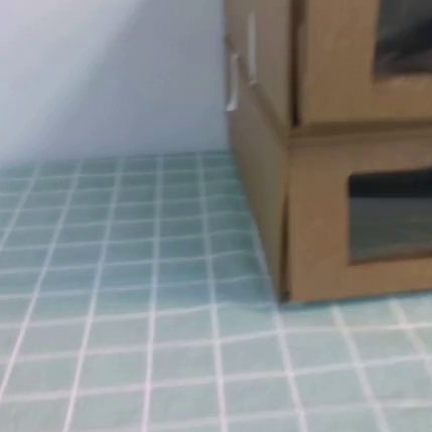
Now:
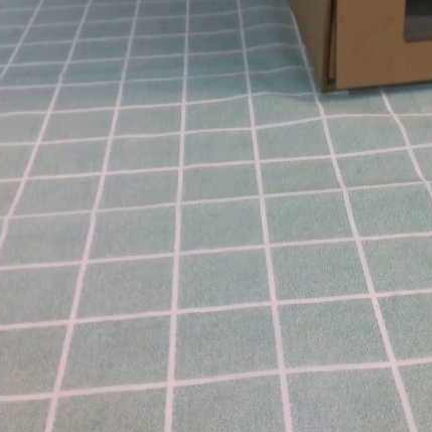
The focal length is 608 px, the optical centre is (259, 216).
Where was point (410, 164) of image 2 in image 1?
[360, 383]
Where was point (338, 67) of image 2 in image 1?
[293, 285]
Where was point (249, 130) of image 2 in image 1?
[212, 343]
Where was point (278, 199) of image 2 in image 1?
[239, 424]
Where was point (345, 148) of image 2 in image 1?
[302, 364]
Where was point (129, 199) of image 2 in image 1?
[97, 423]
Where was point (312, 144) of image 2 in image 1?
[271, 359]
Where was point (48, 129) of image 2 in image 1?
[23, 344]
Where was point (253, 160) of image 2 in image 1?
[215, 377]
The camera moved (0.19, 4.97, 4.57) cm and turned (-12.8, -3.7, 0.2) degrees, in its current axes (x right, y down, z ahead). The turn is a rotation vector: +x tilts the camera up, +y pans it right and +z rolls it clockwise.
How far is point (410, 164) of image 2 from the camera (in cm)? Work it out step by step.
In image 1: (360, 383)
Lens distortion: small
Without the rotation = (360, 383) rotated by (12.8, 3.7, -0.2) degrees = (397, 244)
Parallax in y = 244 - 164 = 80 px
Pixels from centre = 244 - 216 = 28 px
Depth = (focal length × move down - pixels from centre × move ahead) / parallax = (608 × 4.97 - 28 × 4.57) / 80 = (3021.76 - 127.96) / 80 = 2893.8 / 80 = 36.2 cm
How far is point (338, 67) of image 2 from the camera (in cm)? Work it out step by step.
In image 1: (293, 285)
Lens distortion: small
Without the rotation = (293, 285) rotated by (12.8, 3.7, -0.2) degrees = (333, 148)
Parallax in y = 148 - 67 = 81 px
Pixels from centre = 148 - 216 = -68 px
Depth = (focal length × move down - pixels from centre × move ahead) / parallax = (608 × 4.97 - (-68) × 4.57) / 81 = (3021.76 - (-310.76)) / 81 = 3332.52 / 81 = 41.1 cm
